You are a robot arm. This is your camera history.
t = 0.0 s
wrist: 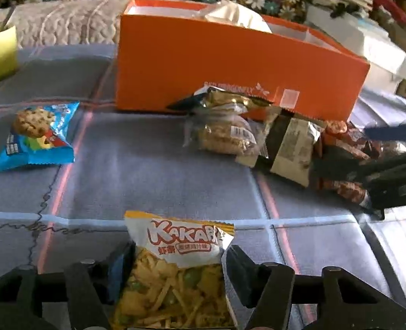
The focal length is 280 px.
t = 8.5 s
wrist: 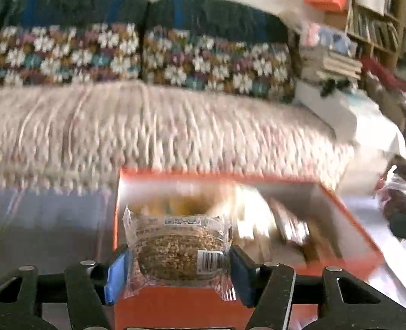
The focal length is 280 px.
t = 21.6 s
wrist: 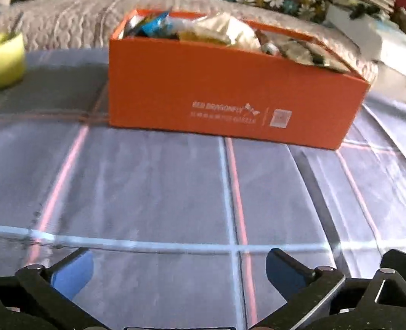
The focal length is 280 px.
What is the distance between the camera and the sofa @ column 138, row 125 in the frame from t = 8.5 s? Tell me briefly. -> 78.7 cm from the camera.
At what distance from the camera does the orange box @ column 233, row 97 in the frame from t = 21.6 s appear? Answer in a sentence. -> The orange box @ column 233, row 97 in the frame from t = 21.6 s sits about 28.8 cm away.
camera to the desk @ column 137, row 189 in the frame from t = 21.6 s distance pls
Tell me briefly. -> 24.4 cm from the camera.
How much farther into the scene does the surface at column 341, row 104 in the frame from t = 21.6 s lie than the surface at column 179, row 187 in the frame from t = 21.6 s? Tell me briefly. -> By about 4.4 cm.
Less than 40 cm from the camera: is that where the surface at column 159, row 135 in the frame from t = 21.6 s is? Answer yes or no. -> Yes
